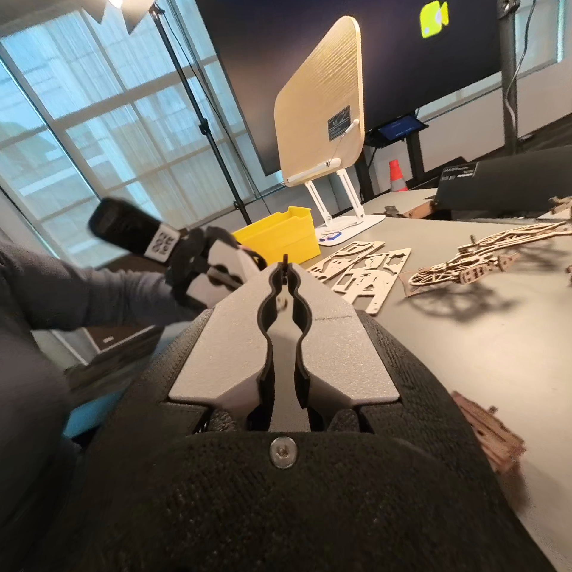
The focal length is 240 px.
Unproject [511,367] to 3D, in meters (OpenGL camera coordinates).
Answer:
(0.160, -0.058, -0.171)

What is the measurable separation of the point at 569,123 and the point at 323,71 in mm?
4802

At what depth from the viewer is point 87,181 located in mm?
2476

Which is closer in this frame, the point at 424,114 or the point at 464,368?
the point at 464,368

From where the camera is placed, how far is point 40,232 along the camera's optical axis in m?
2.530

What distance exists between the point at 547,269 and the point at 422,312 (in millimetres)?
122

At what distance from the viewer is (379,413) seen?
0.061 metres

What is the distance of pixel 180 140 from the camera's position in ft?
8.305

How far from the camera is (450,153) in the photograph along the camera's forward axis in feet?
10.304

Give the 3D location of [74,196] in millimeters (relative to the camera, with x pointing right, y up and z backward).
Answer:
(-2199, 935, -2497)

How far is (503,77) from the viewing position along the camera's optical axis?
489 mm

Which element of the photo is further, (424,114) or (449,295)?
(424,114)

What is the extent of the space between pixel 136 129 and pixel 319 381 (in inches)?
127.31

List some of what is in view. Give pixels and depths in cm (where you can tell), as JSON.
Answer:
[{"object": "partly built wooden model", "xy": [464, 263]}, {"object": "black box", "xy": [501, 182], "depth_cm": 43.0}, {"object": "white stand", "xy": [318, 108], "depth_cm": 51.9}, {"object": "yellow bin", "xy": [278, 235], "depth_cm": 49.2}]

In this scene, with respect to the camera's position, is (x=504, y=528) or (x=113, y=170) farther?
(x=113, y=170)

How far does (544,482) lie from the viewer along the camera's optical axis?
11.8 centimetres

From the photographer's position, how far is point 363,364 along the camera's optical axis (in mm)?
73

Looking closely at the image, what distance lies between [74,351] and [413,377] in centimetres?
344.6
